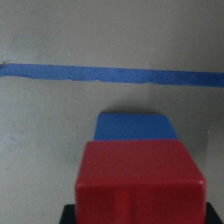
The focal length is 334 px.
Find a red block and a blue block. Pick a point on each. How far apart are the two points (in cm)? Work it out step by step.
Red block: at (138, 205), depth ~ 12.9 cm
Blue block: at (136, 125), depth ~ 20.7 cm
Gap across the image ~ 2.6 cm
Depth gap = 20.7 - 12.9 = 7.8 cm
Straight-line distance = sqrt(gap across the image**2 + depth gap**2) = sqrt(2.6**2 + 7.8**2) = 8.2 cm
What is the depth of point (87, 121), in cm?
23.2
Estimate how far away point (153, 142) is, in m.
0.168
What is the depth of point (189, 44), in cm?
21.7
